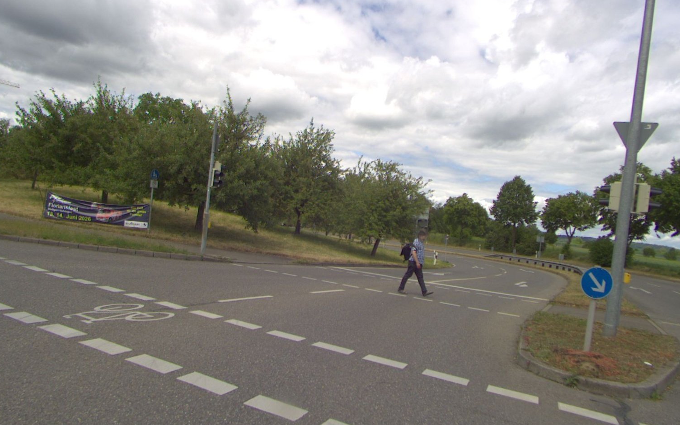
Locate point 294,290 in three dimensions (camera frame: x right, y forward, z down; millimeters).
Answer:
(-1048, 10246, 1741)

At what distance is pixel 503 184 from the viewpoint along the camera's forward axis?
2813 inches

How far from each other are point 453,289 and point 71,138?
67.3 feet

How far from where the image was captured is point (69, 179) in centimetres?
2159

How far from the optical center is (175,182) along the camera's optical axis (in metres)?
18.2

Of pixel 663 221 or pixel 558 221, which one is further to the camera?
pixel 558 221

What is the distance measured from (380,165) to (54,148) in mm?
18401

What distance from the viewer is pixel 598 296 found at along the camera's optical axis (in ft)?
20.1

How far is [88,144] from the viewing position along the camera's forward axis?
75.9 ft

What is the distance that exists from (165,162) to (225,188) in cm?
260

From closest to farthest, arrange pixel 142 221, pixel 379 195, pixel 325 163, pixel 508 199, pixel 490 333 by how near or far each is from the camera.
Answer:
pixel 490 333 → pixel 142 221 → pixel 379 195 → pixel 325 163 → pixel 508 199

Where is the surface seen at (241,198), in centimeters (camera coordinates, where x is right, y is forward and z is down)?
(-460, 2072, -64)

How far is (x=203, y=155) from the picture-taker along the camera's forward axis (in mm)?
18663

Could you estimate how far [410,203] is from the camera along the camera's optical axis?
28309 millimetres

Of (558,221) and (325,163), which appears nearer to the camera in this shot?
(325,163)

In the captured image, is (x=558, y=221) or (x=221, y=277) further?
(x=558, y=221)

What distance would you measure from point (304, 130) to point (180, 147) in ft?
49.2

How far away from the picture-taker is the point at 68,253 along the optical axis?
11.4m

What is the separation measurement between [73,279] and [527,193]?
70.3 m

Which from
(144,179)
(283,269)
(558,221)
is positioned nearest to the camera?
(283,269)

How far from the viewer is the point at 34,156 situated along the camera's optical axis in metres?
22.4

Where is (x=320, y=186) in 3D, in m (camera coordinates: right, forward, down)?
(-1.37, 30.17, -1.68)

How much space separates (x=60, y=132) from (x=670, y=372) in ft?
81.1
